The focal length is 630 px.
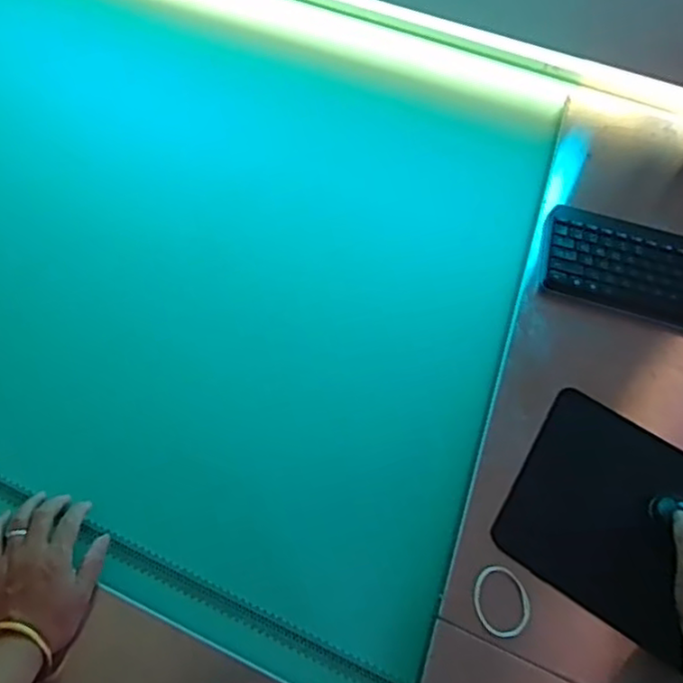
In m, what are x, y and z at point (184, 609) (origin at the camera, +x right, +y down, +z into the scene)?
(-0.156, 0.257, 0.620)

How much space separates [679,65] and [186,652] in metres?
1.050

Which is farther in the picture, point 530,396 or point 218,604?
point 530,396

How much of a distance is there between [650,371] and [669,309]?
0.085m

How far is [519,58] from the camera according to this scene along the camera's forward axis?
108.3 centimetres

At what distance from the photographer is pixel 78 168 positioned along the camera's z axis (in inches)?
47.23

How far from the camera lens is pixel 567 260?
853mm

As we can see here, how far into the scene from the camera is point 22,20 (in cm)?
117.2

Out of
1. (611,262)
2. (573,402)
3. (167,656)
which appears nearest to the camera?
(167,656)

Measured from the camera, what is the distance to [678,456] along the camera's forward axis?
30.21 inches

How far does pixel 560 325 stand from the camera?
81.9 cm

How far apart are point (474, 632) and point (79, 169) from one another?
3.490 ft

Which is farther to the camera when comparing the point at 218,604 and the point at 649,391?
the point at 649,391

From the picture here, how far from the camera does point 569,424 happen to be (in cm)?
76.8

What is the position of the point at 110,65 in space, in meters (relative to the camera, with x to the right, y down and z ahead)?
(-0.500, -0.599, 1.252)

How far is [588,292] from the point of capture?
835 mm

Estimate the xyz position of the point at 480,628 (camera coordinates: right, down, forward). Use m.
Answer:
(0.123, 0.265, 0.648)

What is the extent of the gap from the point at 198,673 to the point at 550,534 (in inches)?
14.68

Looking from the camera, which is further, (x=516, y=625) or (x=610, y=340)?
(x=610, y=340)

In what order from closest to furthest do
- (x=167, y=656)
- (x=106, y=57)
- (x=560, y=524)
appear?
(x=167, y=656), (x=560, y=524), (x=106, y=57)

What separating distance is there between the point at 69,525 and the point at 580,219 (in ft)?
2.388

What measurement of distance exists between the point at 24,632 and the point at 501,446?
503mm

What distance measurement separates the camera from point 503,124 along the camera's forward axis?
109.6cm
